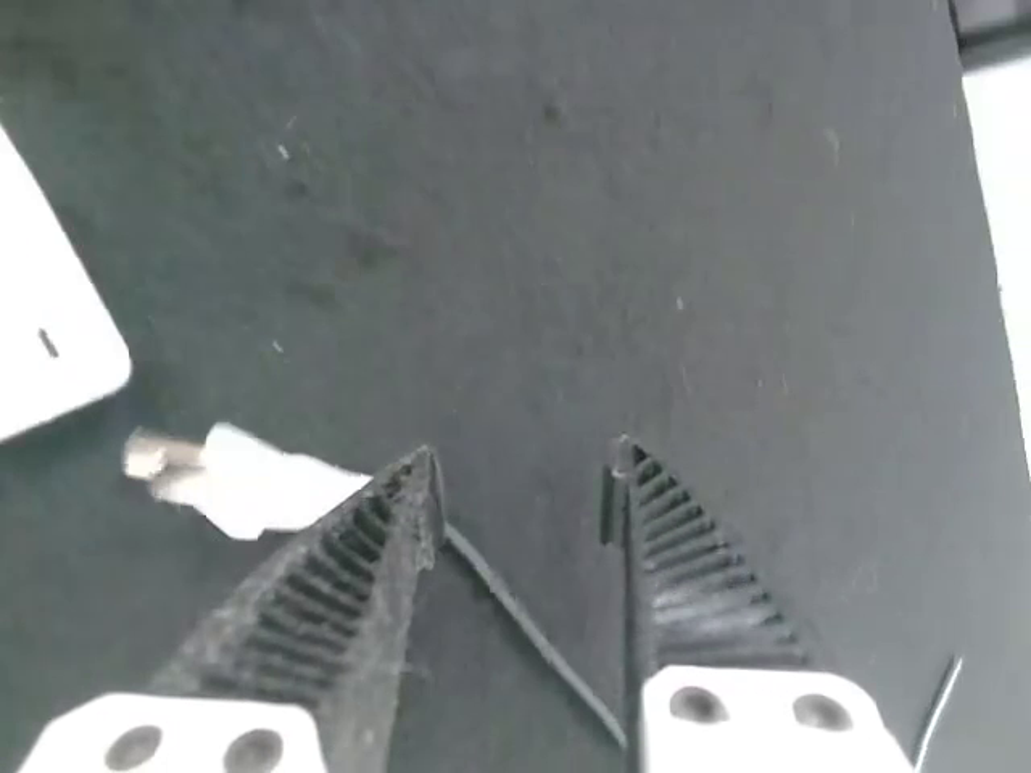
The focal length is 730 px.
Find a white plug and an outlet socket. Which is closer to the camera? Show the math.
White plug: pixel (244, 479), depth: about 14.2 cm
Outlet socket: pixel (50, 338), depth: about 10.7 cm
Compare the depths: 10.7 < 14.2
Closer: outlet socket
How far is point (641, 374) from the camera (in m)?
0.206
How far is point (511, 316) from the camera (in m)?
0.178
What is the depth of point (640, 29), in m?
0.199
